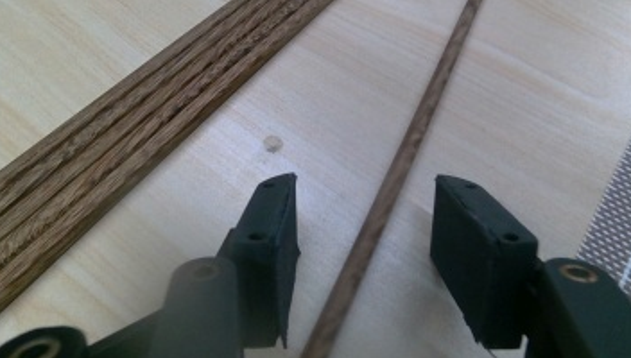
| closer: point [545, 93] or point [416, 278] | Point [416, 278]. |
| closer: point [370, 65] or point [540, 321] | Point [540, 321]. |
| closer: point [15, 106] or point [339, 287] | Point [339, 287]. |
